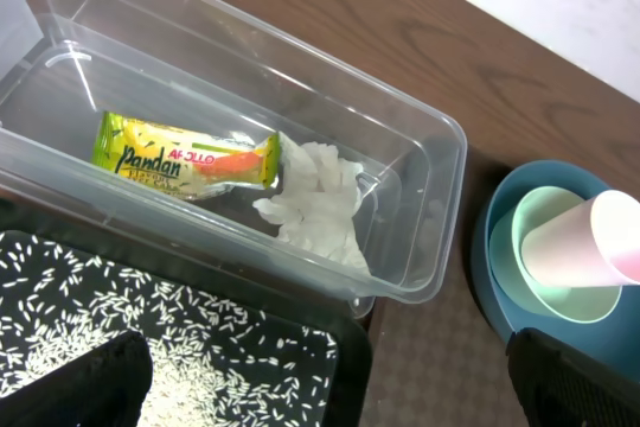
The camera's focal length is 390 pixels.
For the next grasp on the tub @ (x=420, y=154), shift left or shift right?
Right.
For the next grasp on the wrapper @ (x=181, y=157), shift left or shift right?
Left.
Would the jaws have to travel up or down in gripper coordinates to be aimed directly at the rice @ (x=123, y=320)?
Down.
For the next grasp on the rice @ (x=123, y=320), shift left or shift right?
Left.
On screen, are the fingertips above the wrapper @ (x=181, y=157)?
No.
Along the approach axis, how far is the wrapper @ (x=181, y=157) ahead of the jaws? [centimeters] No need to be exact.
Roughly 21 cm.
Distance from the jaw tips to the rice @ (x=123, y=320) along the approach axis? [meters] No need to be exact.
Roughly 0.12 m.
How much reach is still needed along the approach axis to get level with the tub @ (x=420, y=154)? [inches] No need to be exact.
Roughly 8 in.
